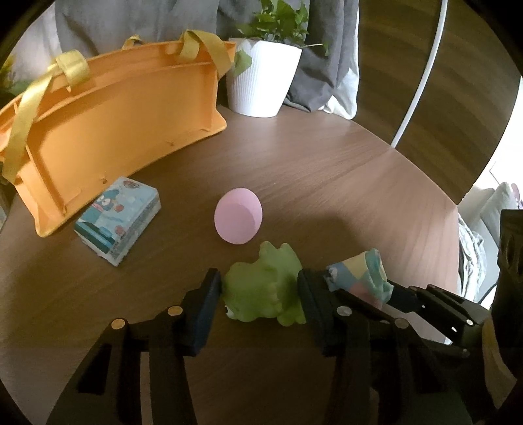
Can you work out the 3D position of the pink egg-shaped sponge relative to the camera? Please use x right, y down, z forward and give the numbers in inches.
-0.6, -0.2, 5.7
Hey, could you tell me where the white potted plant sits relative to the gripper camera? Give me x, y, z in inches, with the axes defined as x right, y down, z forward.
0.1, -9.6, 10.8
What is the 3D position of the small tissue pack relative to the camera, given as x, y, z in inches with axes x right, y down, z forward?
-4.3, 0.0, 4.9
